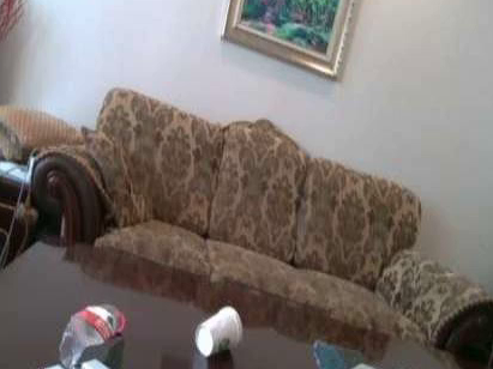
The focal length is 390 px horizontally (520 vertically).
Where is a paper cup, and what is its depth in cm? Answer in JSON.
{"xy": [218, 334], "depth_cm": 88.8}
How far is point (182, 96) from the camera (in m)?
2.602
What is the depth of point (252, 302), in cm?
131.4
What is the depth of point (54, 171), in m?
1.726
